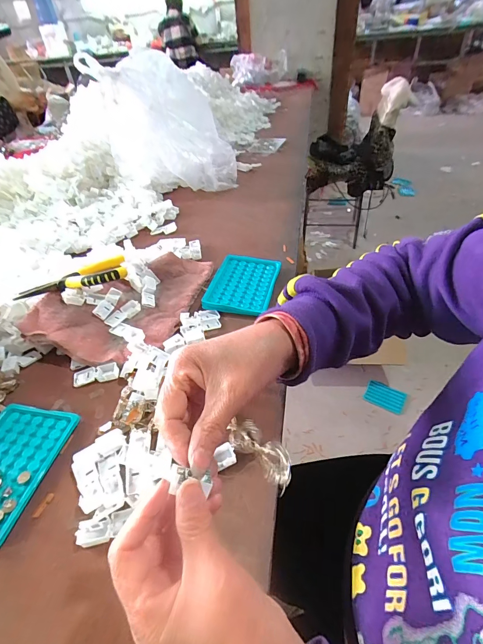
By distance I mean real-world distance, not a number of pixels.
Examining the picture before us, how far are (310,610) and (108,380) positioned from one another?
0.386m

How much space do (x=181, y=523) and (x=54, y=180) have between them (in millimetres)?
865

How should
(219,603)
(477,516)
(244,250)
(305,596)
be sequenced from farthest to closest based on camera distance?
(244,250)
(305,596)
(477,516)
(219,603)

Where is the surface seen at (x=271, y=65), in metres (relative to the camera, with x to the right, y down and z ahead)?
(0.164, -1.418, 1.862)

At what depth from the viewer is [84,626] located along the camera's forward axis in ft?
0.823

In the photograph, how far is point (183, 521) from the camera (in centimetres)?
19.2

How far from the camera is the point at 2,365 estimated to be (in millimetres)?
445

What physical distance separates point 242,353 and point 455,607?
0.609ft

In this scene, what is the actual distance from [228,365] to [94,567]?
21.1cm

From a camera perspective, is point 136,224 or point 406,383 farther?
point 406,383

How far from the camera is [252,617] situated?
17.3 centimetres

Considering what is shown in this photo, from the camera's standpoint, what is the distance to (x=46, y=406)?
404mm

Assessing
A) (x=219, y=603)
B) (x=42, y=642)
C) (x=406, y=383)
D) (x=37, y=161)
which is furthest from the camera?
(x=406, y=383)

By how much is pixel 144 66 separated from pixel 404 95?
4.771ft

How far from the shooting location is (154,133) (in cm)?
72.7

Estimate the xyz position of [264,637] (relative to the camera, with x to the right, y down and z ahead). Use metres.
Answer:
(0.012, 0.160, 0.170)

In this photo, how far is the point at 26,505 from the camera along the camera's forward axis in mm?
318

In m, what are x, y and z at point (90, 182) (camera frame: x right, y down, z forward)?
(-0.372, -0.343, 0.829)

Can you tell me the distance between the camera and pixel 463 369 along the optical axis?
27.0cm

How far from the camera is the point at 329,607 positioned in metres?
0.425

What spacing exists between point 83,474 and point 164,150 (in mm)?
682

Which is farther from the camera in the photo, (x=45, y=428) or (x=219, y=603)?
(x=45, y=428)

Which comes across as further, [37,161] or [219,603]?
[37,161]
